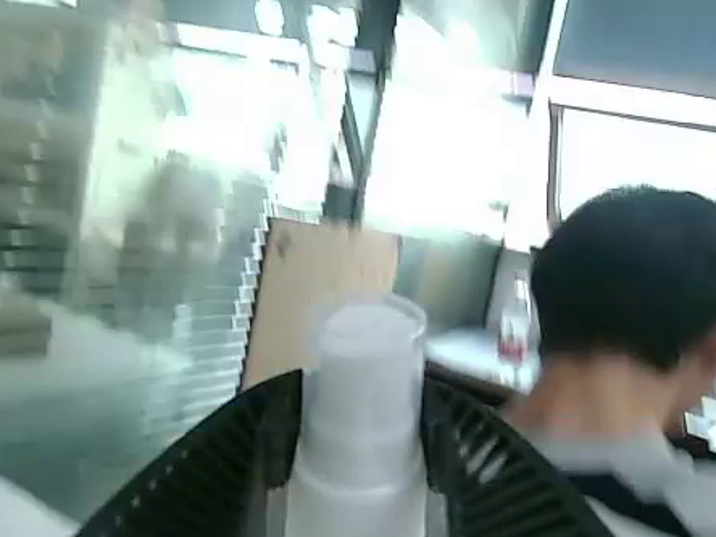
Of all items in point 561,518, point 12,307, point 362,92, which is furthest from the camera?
point 362,92

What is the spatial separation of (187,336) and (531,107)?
3.729 ft

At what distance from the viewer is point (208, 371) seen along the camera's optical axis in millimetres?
1155

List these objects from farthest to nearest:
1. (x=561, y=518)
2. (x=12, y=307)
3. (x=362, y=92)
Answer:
(x=362, y=92)
(x=12, y=307)
(x=561, y=518)

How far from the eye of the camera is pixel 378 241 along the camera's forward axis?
1238 millimetres

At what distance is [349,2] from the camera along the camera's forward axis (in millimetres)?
1242

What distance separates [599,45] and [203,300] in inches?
44.96

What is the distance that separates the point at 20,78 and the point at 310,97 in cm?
48.1

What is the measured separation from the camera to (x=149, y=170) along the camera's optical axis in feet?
3.298

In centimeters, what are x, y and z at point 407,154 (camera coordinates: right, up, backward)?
(9.9, 23.1, -146.6)

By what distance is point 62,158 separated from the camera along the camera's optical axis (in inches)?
35.79

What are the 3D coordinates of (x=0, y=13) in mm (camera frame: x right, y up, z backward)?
(-390, 279, -820)

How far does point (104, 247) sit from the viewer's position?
0.981 m

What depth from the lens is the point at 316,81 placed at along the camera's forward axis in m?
1.217

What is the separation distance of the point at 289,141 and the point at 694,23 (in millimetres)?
1014

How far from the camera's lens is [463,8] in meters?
1.515

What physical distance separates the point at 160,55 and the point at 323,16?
327 mm

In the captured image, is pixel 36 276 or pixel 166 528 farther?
pixel 36 276

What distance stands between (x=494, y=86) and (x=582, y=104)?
0.219m

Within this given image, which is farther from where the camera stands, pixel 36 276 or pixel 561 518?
pixel 36 276

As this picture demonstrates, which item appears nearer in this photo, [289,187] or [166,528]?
[166,528]

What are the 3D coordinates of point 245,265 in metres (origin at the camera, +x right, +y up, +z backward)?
(-0.174, 0.005, -1.137)

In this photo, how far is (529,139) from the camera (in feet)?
6.095
